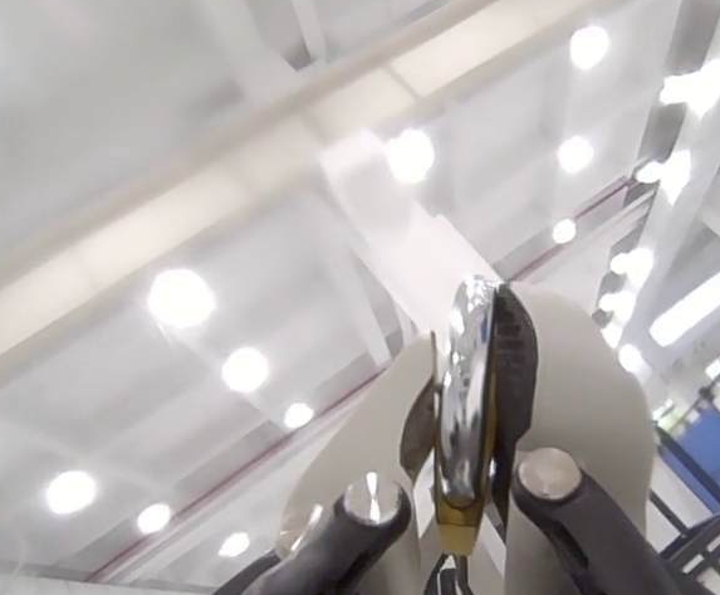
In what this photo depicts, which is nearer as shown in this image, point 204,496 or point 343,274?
point 343,274

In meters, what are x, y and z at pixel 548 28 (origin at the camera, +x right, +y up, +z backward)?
(1.017, 1.489, -3.306)

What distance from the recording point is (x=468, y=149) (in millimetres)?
4113

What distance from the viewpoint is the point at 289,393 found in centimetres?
510.4

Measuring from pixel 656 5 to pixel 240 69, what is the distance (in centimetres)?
281.2

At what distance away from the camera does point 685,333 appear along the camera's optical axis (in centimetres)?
558.6

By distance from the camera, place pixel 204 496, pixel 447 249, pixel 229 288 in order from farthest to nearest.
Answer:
pixel 204 496 > pixel 229 288 > pixel 447 249

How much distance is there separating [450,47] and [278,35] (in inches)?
35.87

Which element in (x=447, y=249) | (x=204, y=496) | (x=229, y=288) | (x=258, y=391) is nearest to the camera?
(x=447, y=249)

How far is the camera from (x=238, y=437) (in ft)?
17.158

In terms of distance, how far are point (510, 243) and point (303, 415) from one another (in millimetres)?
2299

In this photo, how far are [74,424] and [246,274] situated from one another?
154.4cm

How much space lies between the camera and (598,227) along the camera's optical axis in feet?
17.145

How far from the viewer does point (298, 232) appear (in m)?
3.974

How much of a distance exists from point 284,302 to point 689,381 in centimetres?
402.2

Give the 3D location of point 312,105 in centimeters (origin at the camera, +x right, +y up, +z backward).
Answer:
(-25.9, 101.6, -340.6)

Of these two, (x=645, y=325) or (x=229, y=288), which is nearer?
(x=229, y=288)

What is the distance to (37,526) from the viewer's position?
4.795m

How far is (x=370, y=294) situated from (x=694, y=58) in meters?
3.123

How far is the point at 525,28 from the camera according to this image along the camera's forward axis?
3.318 meters

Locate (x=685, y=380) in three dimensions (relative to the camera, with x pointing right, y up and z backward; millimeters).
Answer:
(3200, -822, -5549)

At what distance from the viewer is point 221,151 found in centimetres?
339.4

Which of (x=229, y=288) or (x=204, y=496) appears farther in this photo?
(x=204, y=496)
